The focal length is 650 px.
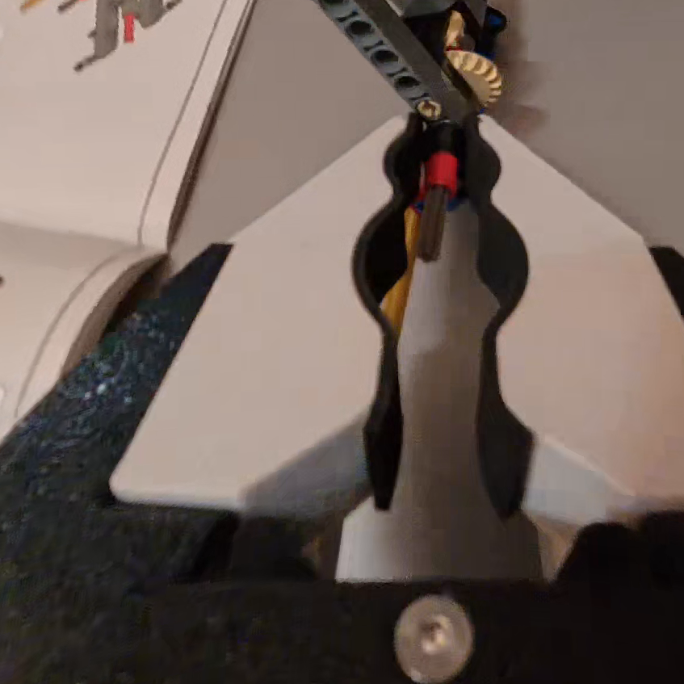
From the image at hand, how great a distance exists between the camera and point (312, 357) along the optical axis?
82 mm

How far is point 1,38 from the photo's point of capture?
0.710ft

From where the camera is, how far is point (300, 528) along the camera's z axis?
0.075 metres

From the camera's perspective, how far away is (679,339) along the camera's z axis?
78 millimetres

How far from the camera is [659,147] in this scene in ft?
0.497

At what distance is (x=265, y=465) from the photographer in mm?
73

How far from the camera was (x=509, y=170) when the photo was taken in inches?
4.16

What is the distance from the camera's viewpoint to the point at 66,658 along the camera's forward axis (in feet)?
0.197

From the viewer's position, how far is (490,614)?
0.057 metres
